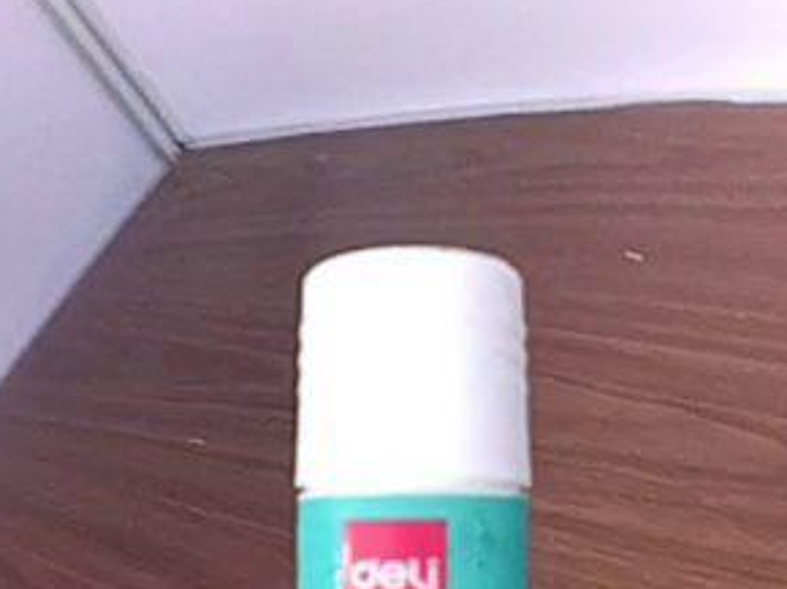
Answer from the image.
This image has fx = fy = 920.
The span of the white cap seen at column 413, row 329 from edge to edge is 2.2 cm.
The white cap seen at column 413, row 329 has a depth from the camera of 8.5 cm.
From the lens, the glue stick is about 8.3 cm away.
